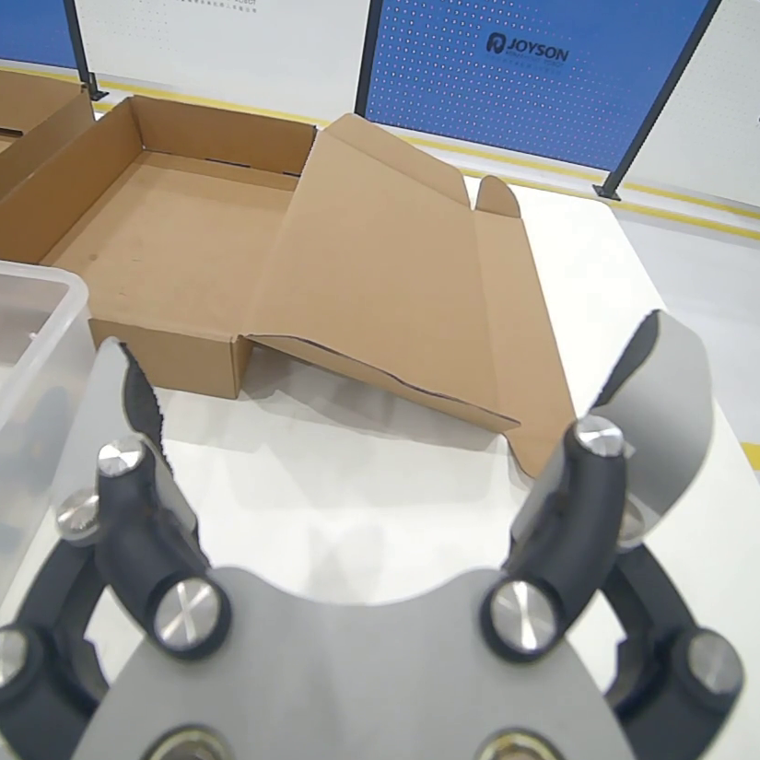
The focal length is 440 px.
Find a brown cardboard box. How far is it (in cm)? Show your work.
Location: (368, 267)
Edges: (12, 192), (548, 320)
Apparent size = sqrt((548 - 12)^2 + (320 - 192)^2) = 551 px
Actual size: about 48.2 cm
Depth = focal length * actual size / apparent size = 440 * 48.2 / 551 = 38.5 cm
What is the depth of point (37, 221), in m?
0.37
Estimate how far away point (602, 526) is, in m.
0.07
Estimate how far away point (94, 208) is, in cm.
43.5
